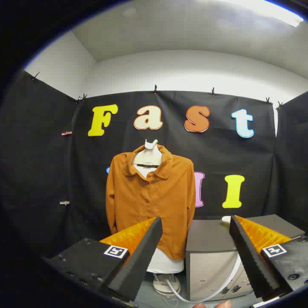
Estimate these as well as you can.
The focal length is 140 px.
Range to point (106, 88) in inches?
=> 49.1 inches
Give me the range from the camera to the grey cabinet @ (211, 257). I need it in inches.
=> 13.2 inches
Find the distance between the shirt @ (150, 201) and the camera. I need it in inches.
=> 23.5 inches
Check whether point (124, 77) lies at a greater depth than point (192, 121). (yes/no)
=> yes
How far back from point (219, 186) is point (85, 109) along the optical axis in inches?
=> 12.1 inches
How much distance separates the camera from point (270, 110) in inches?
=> 34.0 inches
